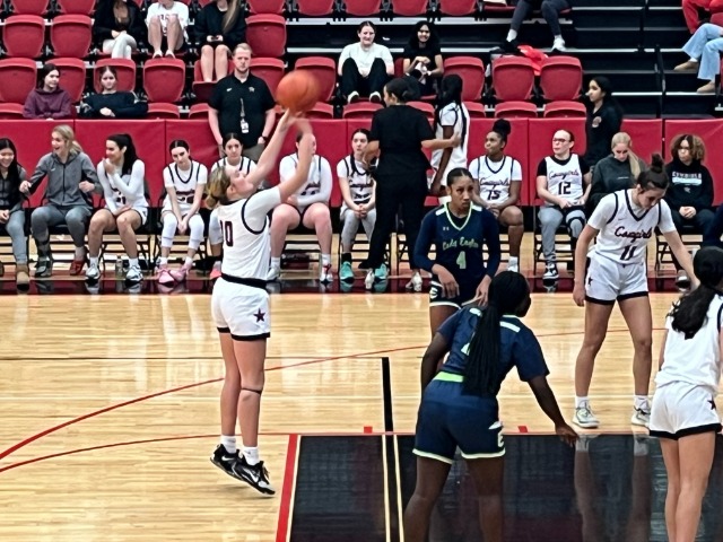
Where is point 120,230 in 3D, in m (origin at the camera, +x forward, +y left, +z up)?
(14.84, 2.51, 0.42)

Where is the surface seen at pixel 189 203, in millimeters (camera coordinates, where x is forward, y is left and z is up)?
(15359, 1855, 724)

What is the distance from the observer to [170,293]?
14.7 m

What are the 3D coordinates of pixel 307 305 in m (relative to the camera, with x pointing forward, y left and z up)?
(13.98, 0.53, -0.34)

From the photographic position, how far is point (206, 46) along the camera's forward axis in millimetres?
17719

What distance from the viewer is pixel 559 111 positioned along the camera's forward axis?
17.5m

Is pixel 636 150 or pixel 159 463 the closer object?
pixel 159 463

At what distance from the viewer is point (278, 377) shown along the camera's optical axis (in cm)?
1103

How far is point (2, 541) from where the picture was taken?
7.23m

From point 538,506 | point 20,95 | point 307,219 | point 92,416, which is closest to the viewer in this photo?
point 538,506

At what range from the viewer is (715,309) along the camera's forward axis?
6.46 m

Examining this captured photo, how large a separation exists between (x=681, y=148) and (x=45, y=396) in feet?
22.8

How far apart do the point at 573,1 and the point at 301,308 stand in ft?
28.4

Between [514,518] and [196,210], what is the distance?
820 cm

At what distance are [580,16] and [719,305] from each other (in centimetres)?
1433

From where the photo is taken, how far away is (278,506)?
308 inches

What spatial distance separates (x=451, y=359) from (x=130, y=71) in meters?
12.3

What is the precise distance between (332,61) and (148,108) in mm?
2434

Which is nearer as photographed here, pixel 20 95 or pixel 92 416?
pixel 92 416

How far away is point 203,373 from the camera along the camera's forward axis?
11164 mm

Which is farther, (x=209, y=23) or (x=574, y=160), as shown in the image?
(x=209, y=23)

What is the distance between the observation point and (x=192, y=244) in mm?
15094

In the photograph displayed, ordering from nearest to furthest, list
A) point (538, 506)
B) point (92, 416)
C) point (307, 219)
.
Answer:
point (538, 506), point (92, 416), point (307, 219)
